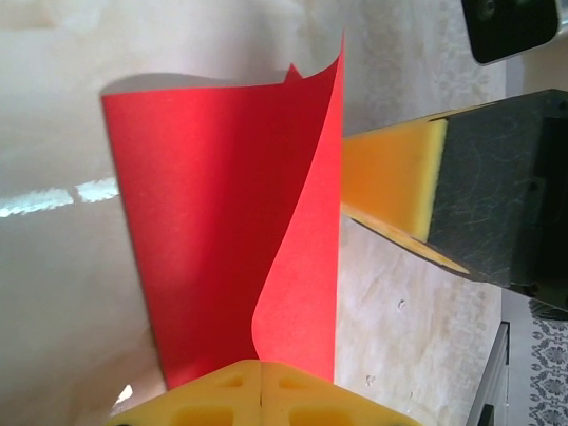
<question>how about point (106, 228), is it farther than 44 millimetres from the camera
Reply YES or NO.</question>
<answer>YES</answer>
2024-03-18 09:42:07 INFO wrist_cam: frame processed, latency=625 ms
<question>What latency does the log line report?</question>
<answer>625 ms</answer>
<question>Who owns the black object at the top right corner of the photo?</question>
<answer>The photo can't show who owns it.</answer>
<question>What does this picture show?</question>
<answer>A red sheet of paper with a curled edge lies on a pale, mottled surface beside a dark object with a yellow-orange part, with a yellow gripper at the bottom edge.</answer>
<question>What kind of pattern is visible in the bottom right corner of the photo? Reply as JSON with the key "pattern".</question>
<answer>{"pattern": "ornate floral"}</answer>
